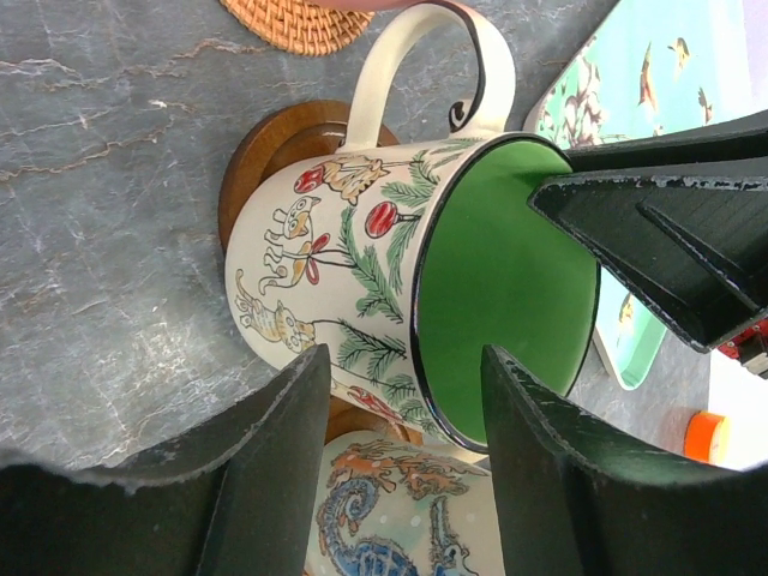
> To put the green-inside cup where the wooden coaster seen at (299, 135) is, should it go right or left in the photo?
Left
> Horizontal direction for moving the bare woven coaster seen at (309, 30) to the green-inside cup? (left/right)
Right
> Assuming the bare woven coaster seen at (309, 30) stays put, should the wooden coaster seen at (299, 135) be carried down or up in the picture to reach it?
Up
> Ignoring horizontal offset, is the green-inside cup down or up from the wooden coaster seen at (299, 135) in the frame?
Down
